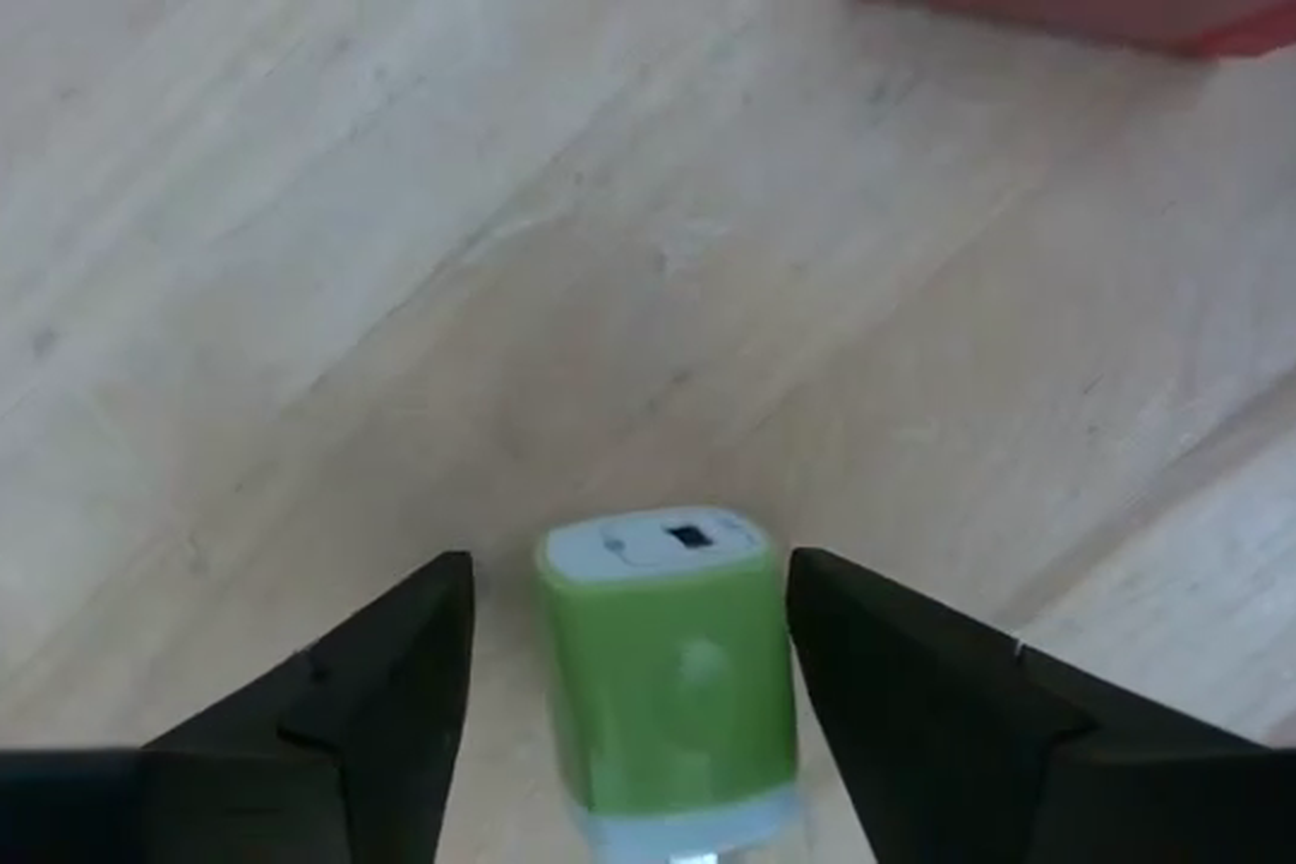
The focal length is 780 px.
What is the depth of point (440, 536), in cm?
11.1
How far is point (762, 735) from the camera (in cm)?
8.8
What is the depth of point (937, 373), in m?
0.109
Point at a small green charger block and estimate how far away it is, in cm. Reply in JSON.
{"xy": [658, 577], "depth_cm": 8.4}
